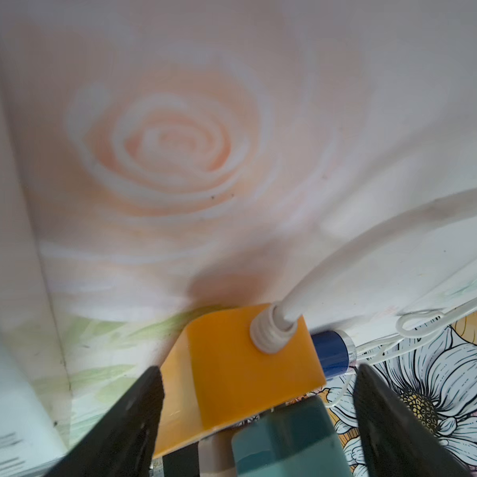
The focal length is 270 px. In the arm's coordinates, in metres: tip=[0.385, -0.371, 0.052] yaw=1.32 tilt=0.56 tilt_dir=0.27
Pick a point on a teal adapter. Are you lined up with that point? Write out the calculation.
Teal adapter: at (285, 441)
Going straight down, the gripper lands at: (255, 358)
Offset right in the image ~ 0.003 m
Offset up in the image ~ -0.018 m
Image right, in the arm's axes = (cos(yaw), sin(yaw)) = (cos(1.32), sin(1.32)) = (0.248, 0.969)
Image up, in the arm's axes = (-sin(yaw), cos(yaw)) = (-0.969, 0.248)
Move = offset right * image right + offset up * image up = 0.003 * (0.248, 0.969) + (-0.018) * (-0.969, 0.248) = (0.018, -0.002) m
New position = tip + move = (0.385, -0.371) + (0.018, -0.002) = (0.403, -0.373) m
Distance to move = sqrt(0.018**2 + (-0.002)**2) = 0.018 m
Lined up (within 0.02 m)? 0.018 < 0.02, so yes
